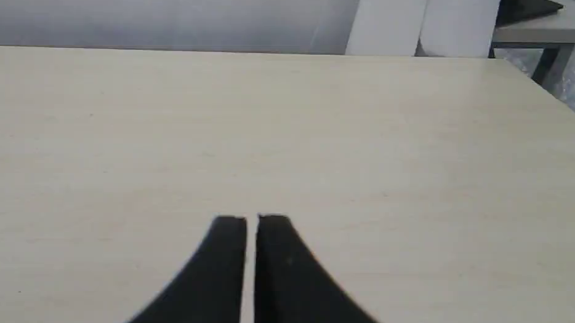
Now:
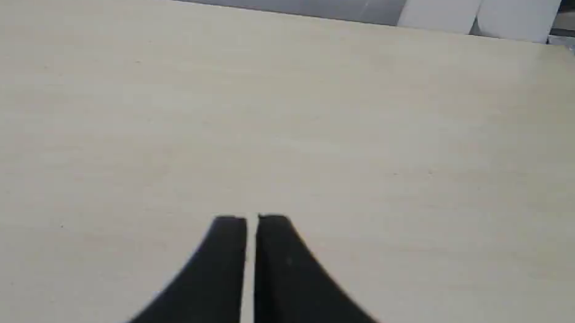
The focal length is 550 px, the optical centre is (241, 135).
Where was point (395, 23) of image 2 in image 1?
[343, 51]
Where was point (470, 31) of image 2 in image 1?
[415, 53]
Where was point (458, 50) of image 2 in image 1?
[405, 72]
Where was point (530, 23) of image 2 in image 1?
[471, 39]
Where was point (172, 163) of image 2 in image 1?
[130, 213]
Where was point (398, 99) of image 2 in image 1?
[350, 126]
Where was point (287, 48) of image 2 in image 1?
[240, 86]
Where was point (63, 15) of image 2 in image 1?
[13, 74]
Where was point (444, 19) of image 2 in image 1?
[389, 44]
